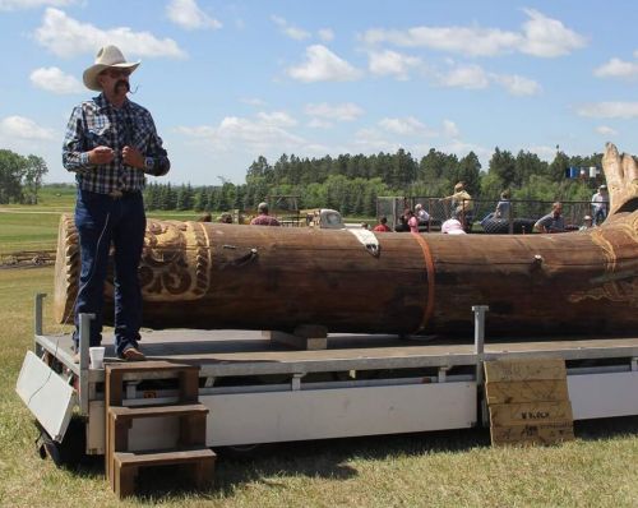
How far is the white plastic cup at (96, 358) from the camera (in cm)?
526.6
